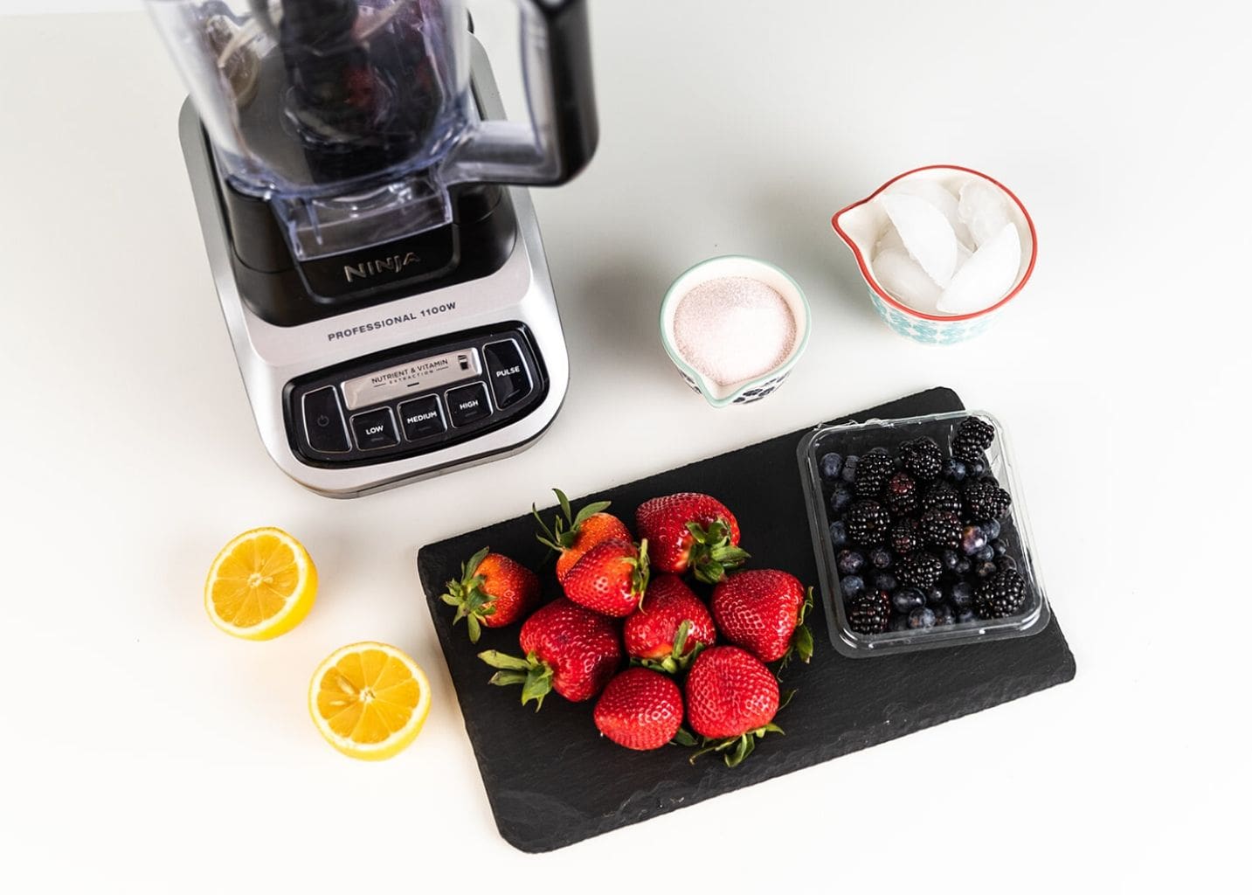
(1) Tell me the distance from the camera to the ice cube at column 985, row 274. Measure in inches. Tell me briefly.
Solution: 37.5in.
(2) need distance the black slate board at column 823, row 709 to the ice cube at column 985, row 274
Measure in inches. Tell me briefly.
Solution: The distance is about 9.7in.
(3) Give me the depth of the strawberry at column 560, row 654. Measure in inches. Tell me briefly.
Solution: I'd estimate 35.4in.
(4) Give the 3D distance separating the clear plastic berry container at column 827, row 551 and the strawberry at column 560, row 654. Measure in inches. Tell me briefly.
Solution: Somewhere around 6.1in.
(5) How far is the black slate board from me, looking through this camera? Measure in inches. Tell me briefly.
Solution: Somewhere near 36.4in.
(6) Is the red-rimmed bowl at column 895, row 310 at less than 50in from the camera? Reply YES or NO.
Solution: YES
